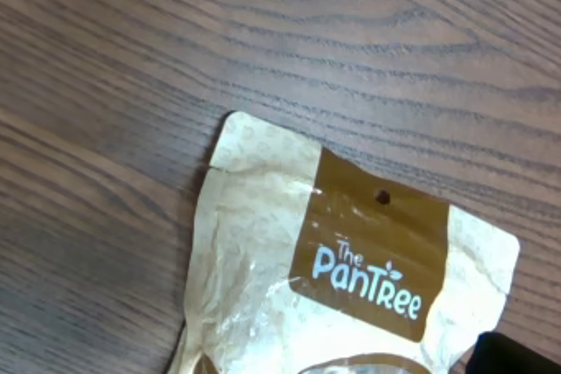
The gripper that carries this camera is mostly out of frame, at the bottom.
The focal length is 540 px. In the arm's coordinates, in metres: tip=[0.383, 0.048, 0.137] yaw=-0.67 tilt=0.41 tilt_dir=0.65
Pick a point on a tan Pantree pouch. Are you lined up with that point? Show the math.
Tan Pantree pouch: at (351, 275)
Going straight down, the gripper lands at: (166, 224)
Offset right in the image ≈ 0.072 m
Offset up in the image ≈ -0.015 m
Image right, in the arm's axes = (cos(yaw), sin(yaw)) = (cos(-0.67), sin(-0.67)) = (0.784, -0.621)
Image up, in the arm's axes = (-sin(yaw), cos(yaw)) = (0.621, 0.784)
Move = offset right × image right + offset up × image up = 0.072 × (0.784, -0.621) + (-0.015) × (0.621, 0.784) = (0.047, -0.056) m
Goal = tip + move = (0.383, 0.048) + (0.047, -0.056) = (0.430, -0.008) m
Distance to move = √(0.047² + (-0.056)²) = 0.073 m
Lined up (within 0.02 m)? 0.073 ≥ 0.02, so no
